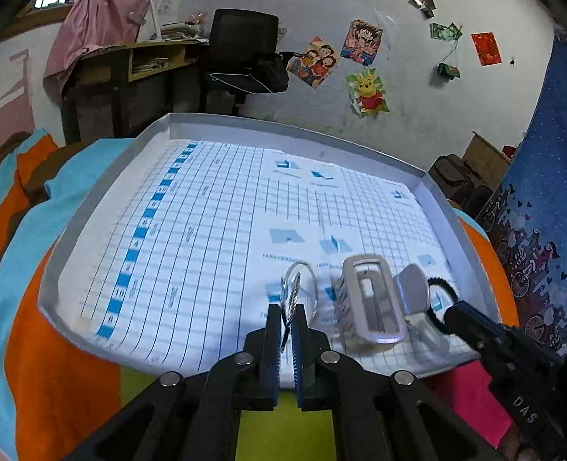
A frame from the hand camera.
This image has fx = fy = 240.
The depth of the spot at pixel (275, 212) is 20 cm.
From where the picture was taken, the shallow grey tray at (103, 187) is about 15 cm away.
The spot at pixel (279, 415) appears at a camera distance of 11 cm.
In this image, the depth of the spot at pixel (83, 281) is roughly 11 cm.
The shallow grey tray at (103, 187) and the spot at pixel (222, 228) sit about 11 cm from each other.
The picture puts the spot at pixel (272, 326) at a depth of 9 cm.
The estimated depth of the spot at pixel (222, 228) from the camera is 17 cm.
